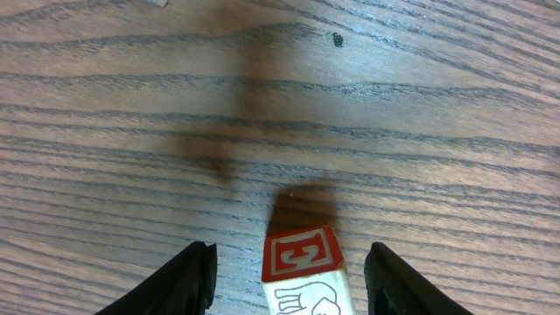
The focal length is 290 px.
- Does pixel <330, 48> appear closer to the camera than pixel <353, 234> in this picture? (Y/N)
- Y.
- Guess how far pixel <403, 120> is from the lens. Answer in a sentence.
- The depth of pixel <403, 120> is 111 millimetres.
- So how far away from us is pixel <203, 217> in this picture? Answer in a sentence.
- The camera is separated from pixel <203, 217> by 123 millimetres.
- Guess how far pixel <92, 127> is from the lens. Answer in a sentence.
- From where the picture was taken, pixel <92, 127> is about 112 millimetres away.
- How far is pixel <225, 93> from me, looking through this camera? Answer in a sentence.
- The image puts pixel <225, 93> at a depth of 108 millimetres.
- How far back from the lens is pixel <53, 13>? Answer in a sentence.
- Relative to the camera, pixel <53, 13> sits at a depth of 101 millimetres.
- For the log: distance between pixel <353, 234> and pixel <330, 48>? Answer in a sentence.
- Taking depth into account, pixel <353, 234> and pixel <330, 48> are 78 millimetres apart.
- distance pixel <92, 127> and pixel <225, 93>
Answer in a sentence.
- Taking depth into account, pixel <92, 127> and pixel <225, 93> are 55 millimetres apart.
